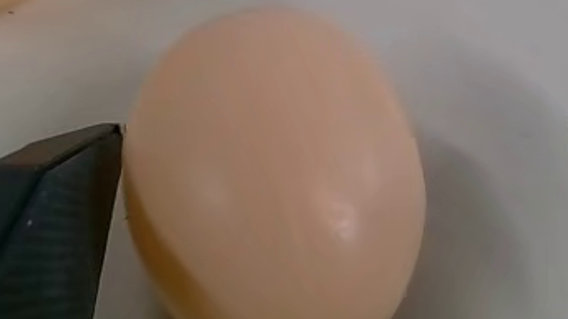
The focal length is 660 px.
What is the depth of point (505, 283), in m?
0.10
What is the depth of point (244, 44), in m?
0.09
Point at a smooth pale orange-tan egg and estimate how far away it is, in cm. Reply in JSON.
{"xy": [278, 195], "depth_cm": 7.6}
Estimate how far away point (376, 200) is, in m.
0.08
